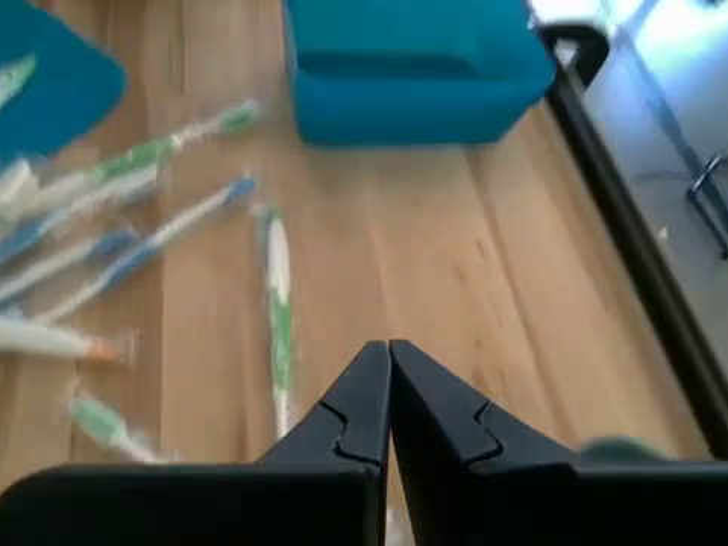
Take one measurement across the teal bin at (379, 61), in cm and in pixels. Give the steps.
Actual size ≈ 18.8 cm
Edge pixels: (288, 72), (554, 72)
Size in pixels = 554 - 288 = 266 px
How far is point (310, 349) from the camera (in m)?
0.29
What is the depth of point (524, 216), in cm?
36.8
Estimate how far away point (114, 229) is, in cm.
29.6
